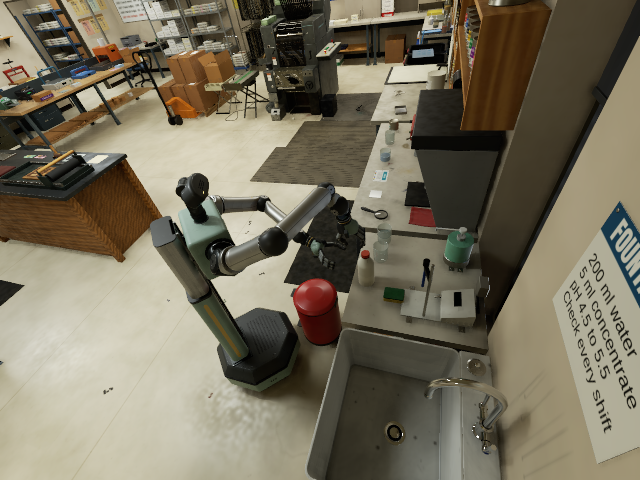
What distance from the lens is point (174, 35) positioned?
801.2 centimetres

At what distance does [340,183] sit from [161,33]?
7898 mm

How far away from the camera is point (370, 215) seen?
192.6 cm

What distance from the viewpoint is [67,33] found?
8.783 m

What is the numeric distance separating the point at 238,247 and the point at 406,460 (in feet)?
3.595

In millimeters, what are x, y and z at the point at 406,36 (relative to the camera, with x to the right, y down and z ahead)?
(1979, -4655, 6932)

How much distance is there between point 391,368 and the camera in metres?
1.463

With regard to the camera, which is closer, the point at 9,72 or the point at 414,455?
the point at 414,455

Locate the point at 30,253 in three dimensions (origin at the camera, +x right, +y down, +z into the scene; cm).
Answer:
(-335.6, 15.7, 351.3)

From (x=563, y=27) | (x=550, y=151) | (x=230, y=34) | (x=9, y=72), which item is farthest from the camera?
(x=230, y=34)

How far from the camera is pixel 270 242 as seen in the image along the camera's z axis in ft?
3.238

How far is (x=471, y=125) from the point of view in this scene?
1269 millimetres

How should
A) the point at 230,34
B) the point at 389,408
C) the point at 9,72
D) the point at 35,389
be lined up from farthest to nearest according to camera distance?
the point at 230,34 → the point at 9,72 → the point at 35,389 → the point at 389,408

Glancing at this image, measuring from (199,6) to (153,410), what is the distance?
8863mm

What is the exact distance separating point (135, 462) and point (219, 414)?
0.532 meters

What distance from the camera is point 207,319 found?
1.590m

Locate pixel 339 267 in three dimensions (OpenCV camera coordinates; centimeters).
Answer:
(17.6, 24.8, 273.5)

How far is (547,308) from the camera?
0.763 meters

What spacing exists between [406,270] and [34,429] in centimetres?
269.7

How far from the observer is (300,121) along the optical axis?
5201mm

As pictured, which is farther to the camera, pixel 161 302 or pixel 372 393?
pixel 161 302

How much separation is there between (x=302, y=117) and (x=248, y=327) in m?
4.225
